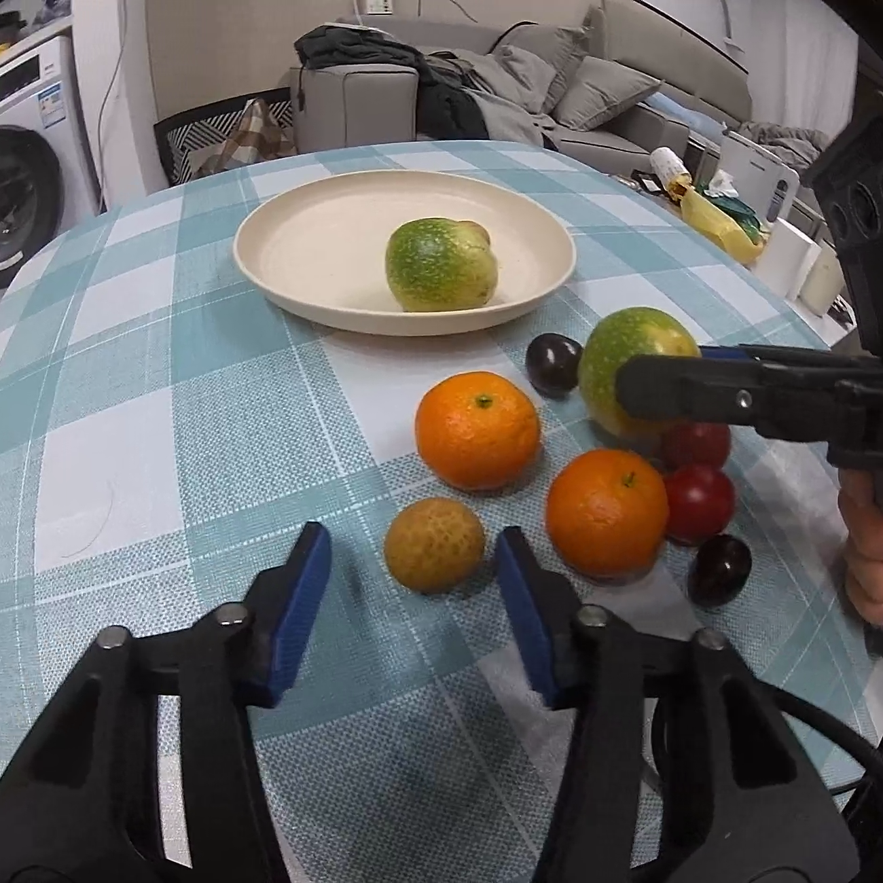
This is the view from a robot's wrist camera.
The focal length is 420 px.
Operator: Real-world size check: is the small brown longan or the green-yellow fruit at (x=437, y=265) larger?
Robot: green-yellow fruit
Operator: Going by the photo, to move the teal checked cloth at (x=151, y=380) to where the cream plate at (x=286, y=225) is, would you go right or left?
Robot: right
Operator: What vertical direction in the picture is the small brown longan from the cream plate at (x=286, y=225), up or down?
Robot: down
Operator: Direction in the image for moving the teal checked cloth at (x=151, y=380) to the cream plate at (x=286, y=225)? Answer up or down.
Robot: up
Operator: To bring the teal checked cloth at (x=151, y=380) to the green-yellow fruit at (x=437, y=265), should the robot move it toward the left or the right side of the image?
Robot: right
